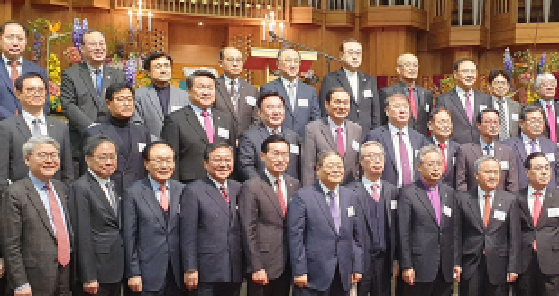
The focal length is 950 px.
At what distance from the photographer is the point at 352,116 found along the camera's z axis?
5.98m

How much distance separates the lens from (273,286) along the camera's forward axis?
16.2 feet

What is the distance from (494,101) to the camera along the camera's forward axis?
6108 mm

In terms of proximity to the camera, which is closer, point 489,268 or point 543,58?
point 489,268

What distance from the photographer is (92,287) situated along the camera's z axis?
4.44 metres

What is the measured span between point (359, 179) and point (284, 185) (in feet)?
2.17

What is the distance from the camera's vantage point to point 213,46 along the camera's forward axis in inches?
397

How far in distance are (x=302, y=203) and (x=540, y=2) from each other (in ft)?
18.5

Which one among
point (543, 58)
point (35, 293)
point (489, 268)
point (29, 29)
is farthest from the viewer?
point (29, 29)

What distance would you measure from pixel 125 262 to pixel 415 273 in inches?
60.0

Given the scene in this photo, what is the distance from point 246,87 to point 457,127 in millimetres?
1349

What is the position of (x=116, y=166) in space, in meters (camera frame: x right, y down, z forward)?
(-0.78, 0.09, 4.66)

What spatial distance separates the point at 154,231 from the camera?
4615 mm

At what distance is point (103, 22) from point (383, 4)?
9.26 ft

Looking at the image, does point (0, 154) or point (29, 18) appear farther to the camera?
point (29, 18)

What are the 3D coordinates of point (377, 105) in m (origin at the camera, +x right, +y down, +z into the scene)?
(0.63, -0.27, 6.04)

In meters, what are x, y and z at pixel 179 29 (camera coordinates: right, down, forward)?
(-1.03, -1.22, 9.98)

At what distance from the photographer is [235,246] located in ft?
15.6

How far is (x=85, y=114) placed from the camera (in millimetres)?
5377

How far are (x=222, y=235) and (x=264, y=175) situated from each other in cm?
47

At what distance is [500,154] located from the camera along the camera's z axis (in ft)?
18.2

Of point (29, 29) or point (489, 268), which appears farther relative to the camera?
point (29, 29)

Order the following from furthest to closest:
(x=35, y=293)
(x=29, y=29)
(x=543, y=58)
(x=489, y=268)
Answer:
1. (x=29, y=29)
2. (x=543, y=58)
3. (x=489, y=268)
4. (x=35, y=293)
